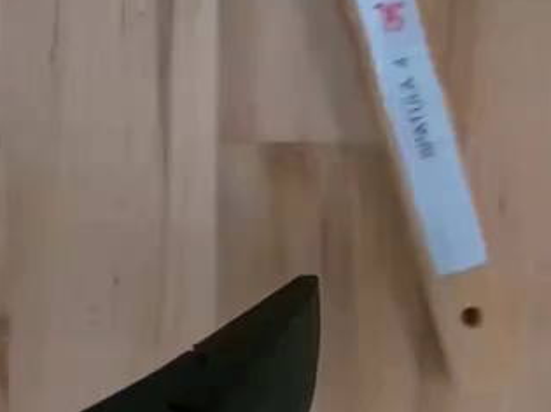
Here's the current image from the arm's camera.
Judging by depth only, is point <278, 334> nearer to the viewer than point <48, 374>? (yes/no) yes
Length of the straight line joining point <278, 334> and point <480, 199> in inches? 2.7 inches
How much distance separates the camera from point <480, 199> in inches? 4.9 inches
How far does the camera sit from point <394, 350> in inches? 5.0 inches
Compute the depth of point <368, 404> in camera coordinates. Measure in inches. 5.1 inches
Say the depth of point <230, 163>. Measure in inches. 5.1 inches
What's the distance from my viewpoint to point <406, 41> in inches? 4.8 inches
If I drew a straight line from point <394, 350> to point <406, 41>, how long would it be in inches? 2.8 inches
